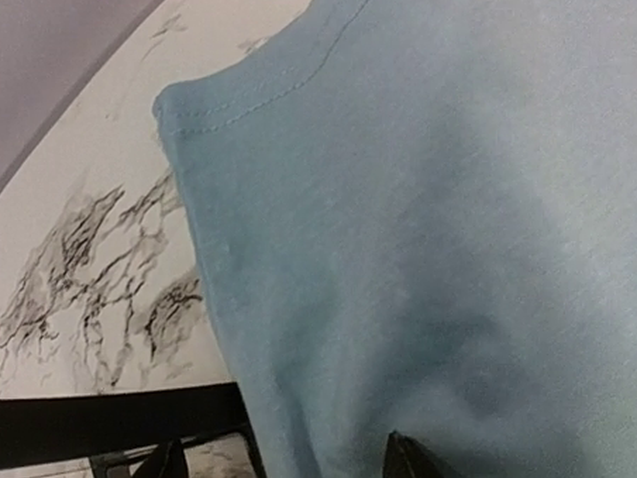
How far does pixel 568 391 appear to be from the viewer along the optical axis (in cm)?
8.7

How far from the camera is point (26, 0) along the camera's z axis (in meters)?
0.159

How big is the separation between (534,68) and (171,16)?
0.136m

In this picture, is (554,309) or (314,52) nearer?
(554,309)

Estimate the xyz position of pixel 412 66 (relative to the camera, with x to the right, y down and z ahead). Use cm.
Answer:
(2.5, -4.4, 11.7)

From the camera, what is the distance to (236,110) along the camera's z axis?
0.463ft

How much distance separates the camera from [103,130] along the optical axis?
17.1 centimetres

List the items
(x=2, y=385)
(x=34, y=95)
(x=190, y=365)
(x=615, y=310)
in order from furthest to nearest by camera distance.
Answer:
(x=34, y=95) → (x=2, y=385) → (x=190, y=365) → (x=615, y=310)

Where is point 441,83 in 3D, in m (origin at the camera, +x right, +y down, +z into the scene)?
(0.031, -0.038, 0.112)

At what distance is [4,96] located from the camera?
0.192 metres

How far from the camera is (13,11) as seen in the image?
16.0 cm

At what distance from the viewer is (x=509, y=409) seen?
91mm

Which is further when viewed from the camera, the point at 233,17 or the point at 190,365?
the point at 233,17

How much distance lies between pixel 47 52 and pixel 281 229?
0.158m

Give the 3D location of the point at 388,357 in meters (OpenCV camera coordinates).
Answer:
(0.016, 0.026, 0.103)

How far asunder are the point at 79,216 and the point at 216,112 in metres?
0.072

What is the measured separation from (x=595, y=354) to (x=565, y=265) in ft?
0.065

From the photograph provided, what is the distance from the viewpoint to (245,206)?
132 millimetres

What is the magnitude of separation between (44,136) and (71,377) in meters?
0.114

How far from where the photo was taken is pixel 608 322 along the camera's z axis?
87 mm

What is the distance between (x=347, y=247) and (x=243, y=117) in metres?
0.055

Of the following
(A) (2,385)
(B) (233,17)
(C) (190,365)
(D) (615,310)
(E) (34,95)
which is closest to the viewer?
(D) (615,310)

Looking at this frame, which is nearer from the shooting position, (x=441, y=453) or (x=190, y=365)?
(x=441, y=453)
